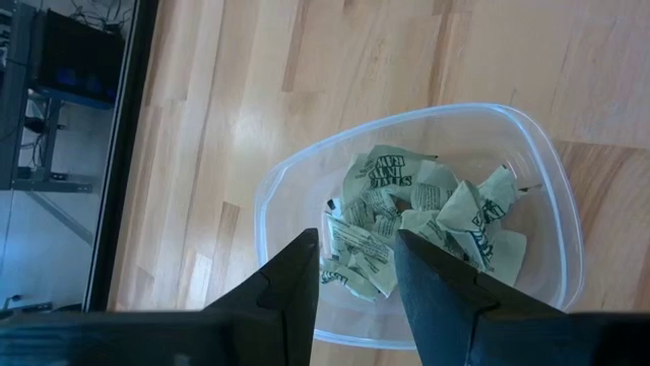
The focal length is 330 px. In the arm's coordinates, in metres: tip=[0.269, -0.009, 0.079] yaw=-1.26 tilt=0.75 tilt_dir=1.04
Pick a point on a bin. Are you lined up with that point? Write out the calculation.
Bin: at (554, 193)
Where the gripper would land, going straight down: (427, 244)
Offset right in the image: about 0.060 m
Offset up in the image: about 0.022 m
Image right, in the arm's axes = (cos(yaw), sin(yaw)) = (cos(-1.26), sin(-1.26)) = (0.306, -0.952)
Image up, in the arm's axes = (-sin(yaw), cos(yaw)) = (0.952, 0.306)
Move = offset right * image right + offset up * image up = 0.060 * (0.306, -0.952) + 0.022 * (0.952, 0.306) = (0.039, -0.050) m
New position = tip + move = (0.269, -0.009) + (0.039, -0.050) = (0.308, -0.059) m
Length of the move = sqrt(0.039^2 + (-0.050)^2) = 0.063 m
Lined up (within 0.02 m)? 0.063 >= 0.02, so no
